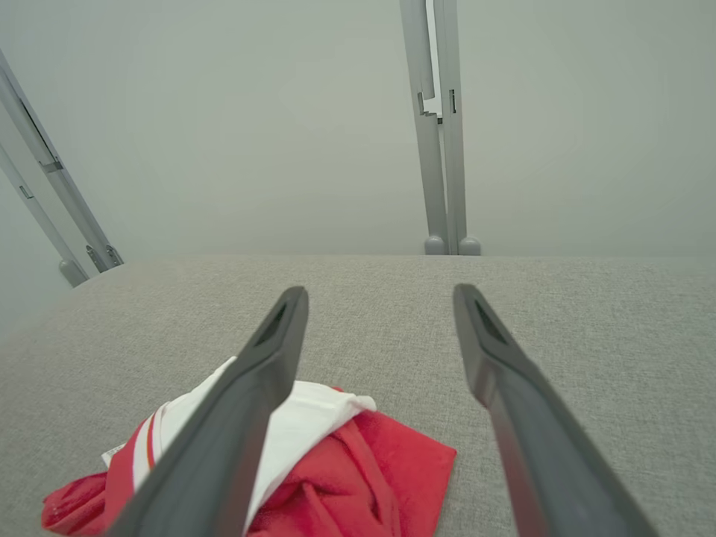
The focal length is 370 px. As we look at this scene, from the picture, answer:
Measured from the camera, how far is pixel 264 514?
0.147 metres

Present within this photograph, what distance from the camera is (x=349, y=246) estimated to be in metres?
0.821

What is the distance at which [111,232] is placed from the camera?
1.109 meters

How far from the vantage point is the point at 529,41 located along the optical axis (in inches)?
19.69

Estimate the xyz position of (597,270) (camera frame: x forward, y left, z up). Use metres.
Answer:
(0.342, -0.230, -0.002)

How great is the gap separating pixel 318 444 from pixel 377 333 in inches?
5.75

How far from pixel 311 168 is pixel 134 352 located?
1.633 ft

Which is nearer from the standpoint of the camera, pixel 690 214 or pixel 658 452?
pixel 658 452

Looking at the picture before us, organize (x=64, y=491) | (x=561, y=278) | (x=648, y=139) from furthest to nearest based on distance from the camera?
(x=648, y=139), (x=561, y=278), (x=64, y=491)

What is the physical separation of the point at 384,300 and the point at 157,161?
0.793 meters

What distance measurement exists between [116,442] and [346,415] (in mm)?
194

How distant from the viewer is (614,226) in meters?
0.588

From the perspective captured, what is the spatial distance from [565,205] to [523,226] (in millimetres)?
75

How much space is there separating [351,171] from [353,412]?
58.3cm

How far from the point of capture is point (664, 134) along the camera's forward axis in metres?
0.497

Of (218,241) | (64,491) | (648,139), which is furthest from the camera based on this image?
(218,241)

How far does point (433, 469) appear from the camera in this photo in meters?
0.196

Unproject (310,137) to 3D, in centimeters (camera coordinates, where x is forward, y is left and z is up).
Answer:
(71.3, 9.0, 25.4)

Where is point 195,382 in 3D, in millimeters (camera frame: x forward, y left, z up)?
(304, 133, -94)

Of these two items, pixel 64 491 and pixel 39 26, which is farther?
pixel 39 26

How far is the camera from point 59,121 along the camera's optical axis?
0.934 m

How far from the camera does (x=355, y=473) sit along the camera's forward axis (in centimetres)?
16.7

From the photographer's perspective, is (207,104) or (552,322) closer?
(552,322)
